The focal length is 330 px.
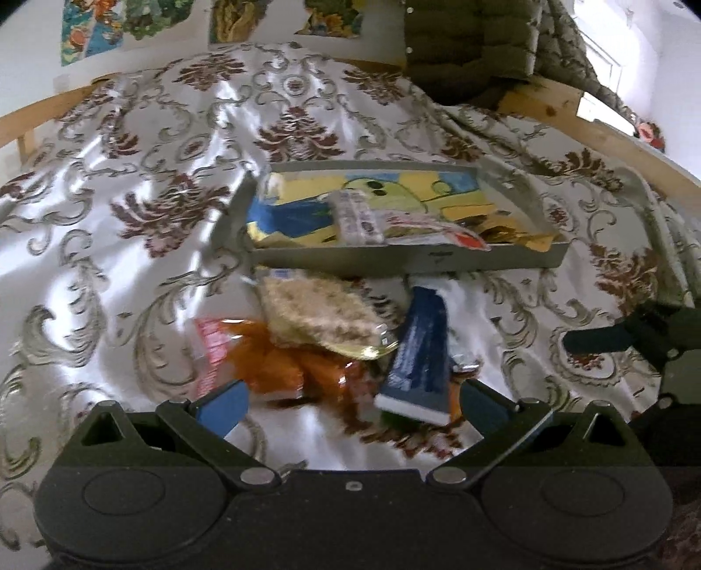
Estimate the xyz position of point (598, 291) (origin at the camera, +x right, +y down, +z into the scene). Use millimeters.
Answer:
(306, -15, 329)

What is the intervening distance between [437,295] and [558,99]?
0.684 meters

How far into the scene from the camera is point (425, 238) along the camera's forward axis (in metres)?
0.289

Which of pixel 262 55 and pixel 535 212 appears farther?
pixel 262 55

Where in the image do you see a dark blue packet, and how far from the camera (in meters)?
[421,351], 0.224 meters

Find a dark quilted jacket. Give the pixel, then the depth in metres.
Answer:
(465,44), 0.649 metres

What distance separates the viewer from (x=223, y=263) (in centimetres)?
28.4

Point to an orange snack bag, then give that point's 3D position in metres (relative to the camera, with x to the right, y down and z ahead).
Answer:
(276, 364), at (-0.047, 0.037, 0.193)

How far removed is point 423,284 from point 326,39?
1.078 metres

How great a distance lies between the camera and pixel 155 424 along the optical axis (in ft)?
0.249

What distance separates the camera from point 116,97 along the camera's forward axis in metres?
0.529

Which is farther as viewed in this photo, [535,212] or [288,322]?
[535,212]

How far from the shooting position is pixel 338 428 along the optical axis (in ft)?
0.590

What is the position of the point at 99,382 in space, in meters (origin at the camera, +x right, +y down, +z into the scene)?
(-0.156, 0.048, 0.151)

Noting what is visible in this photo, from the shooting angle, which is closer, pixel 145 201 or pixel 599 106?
pixel 145 201

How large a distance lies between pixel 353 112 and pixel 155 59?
2.515 feet

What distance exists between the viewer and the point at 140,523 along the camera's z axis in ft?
0.127

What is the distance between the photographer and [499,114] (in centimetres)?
61.3

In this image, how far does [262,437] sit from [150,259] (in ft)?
0.636

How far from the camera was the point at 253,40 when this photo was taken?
0.795 m

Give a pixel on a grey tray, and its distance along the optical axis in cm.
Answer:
[491, 260], 31.6 cm
